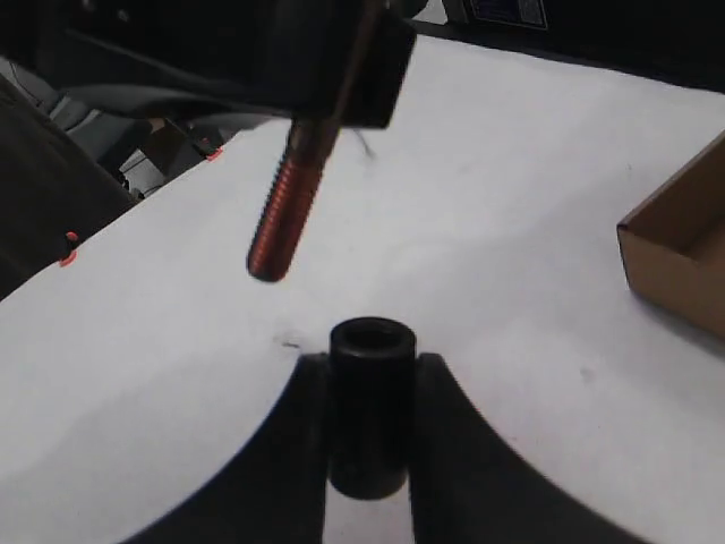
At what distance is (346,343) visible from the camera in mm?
111

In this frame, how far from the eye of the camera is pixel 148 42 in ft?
0.347

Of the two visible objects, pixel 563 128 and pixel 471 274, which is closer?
pixel 471 274

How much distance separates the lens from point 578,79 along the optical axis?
1.508ft

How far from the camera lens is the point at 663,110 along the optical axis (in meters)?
0.392

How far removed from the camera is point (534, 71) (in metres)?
0.495

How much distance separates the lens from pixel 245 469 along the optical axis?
78mm

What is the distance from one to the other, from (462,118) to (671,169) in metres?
0.185

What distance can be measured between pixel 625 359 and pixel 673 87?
237 mm

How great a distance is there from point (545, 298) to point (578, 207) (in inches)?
2.97

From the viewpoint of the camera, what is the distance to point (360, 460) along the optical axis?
112 mm

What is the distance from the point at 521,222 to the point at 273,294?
18.6cm

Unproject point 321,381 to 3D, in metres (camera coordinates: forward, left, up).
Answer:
(0.108, 0.009, -0.026)

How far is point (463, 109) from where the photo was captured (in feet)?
1.632

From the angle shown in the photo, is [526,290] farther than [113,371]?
No

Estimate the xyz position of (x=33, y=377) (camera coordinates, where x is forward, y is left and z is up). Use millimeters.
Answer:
(455, 271, -105)

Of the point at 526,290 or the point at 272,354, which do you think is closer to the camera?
the point at 526,290

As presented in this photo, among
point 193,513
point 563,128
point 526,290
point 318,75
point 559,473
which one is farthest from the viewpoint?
point 563,128

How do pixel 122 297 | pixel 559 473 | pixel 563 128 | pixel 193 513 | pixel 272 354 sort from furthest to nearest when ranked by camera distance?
pixel 122 297
pixel 563 128
pixel 272 354
pixel 559 473
pixel 193 513

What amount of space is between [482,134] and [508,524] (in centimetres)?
42.1

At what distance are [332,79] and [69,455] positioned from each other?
0.376 m

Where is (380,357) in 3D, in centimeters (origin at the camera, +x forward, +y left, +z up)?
(10.6, -0.3, -2.1)

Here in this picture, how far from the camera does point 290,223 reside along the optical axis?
12.2cm
